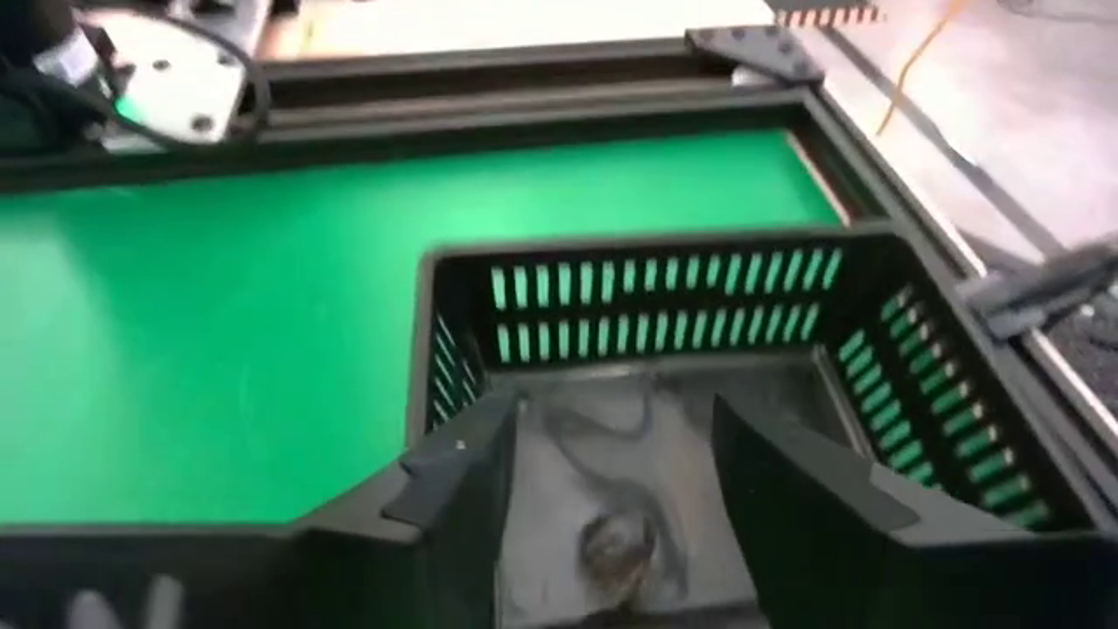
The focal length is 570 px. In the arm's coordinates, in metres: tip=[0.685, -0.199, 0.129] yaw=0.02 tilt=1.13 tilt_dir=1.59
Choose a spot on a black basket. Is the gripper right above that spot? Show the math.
Black basket: pixel (701, 303)
Spot straight below the gripper: (593, 582)
Error right in the picture ~ 0.040 m
Error up in the picture ~ 0.083 m
Picture right, in the arm's axes = (cos(yaw), sin(yaw)) = (cos(0.02), sin(0.02)) = (1.000, 0.020)
Picture up, in the arm's axes = (-sin(yaw), cos(yaw)) = (-0.020, 1.000)
Move = error right * picture right + error up * picture up = 0.040 * (1.000, 0.020) + 0.083 * (-0.020, 1.000) = (0.038, 0.084) m
New position = tip + move = (0.685, -0.199) + (0.038, 0.084) = (0.723, -0.115) m
Distance to move = sqrt(0.038**2 + 0.084**2) = 0.092 m
Lined up (within 0.02 m)? 0.092 >= 0.02, so no
